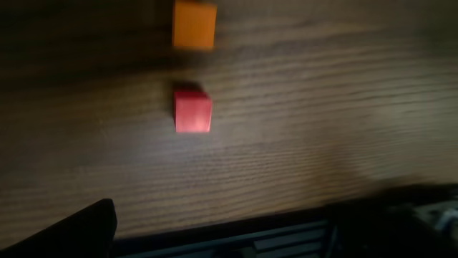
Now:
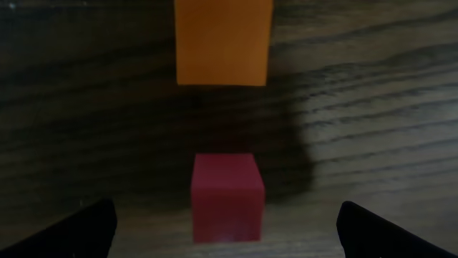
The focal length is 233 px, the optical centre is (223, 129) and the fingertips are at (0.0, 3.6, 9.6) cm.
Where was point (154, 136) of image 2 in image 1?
[151, 78]
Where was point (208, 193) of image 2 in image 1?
[184, 101]
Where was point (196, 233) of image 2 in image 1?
[177, 126]
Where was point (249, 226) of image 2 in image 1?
[204, 120]
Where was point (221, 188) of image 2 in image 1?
[191, 98]
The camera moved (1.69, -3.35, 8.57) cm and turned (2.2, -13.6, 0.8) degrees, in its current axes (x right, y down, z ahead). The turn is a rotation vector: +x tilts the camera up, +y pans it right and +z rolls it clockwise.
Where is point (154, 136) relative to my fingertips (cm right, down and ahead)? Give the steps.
In image 1: (151, 78)
Lens distortion: small
Without the rotation = (151, 78) rotated by (-2.2, 13.6, -0.8) degrees = (208, 90)
Disparity in x = 208 - 154 = 54 px
Pixels from centre = 208 - 223 = -15 px
Depth = (focal length * move right - pixels from centre * move ahead) / disparity = (233 * 1.69 - (-15) * 8.57) / 54 = (393.77 - (-128.55)) / 54 = 522.32 / 54 = 9.7 cm
Right of the camera = (x - centre x) * depth / focal length = (154 - 223) * 9.7 / 233 = -2.9 cm
Down from the camera = (y - centre y) * depth / focal length = (136 - 129) * 9.7 / 233 = 0.3 cm
Offset = (right, down, depth) - fingertips = (-2.9, 0.3, 9.7) - (0.0, 3.6, 9.6) = (-2.9, -3.3, 0.1) cm
Would closing now pinch that exact spot? no
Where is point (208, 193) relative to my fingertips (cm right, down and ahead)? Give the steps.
In image 1: (184, 101)
Lens distortion: small
Without the rotation = (184, 101) rotated by (-2.2, 13.6, -0.8) degrees = (239, 110)
Disparity in y = 110 - 193 = -83 px
Pixels from centre = 110 - 129 = -19 px
Depth = (focal length * move down - pixels from centre * move ahead) / disparity = (233 * (-3.35) - (-19) * 8.57) / (-83) = (-780.55 - (-162.83)) / (-83) = -617.72 / (-83) = 7.4 cm
Right of the camera = (x - centre x) * depth / focal length = (208 - 223) * 7.4 / 233 = -0.5 cm
Down from the camera = (y - centre y) * depth / focal length = (193 - 129) * 7.4 / 233 = 2.0 cm
Offset = (right, down, depth) - fingertips = (-0.5, 2.0, 7.4) - (0.0, 3.6, 9.6) = (-0.5, -1.6, -2.2) cm
Would closing now pinch that exact spot? no
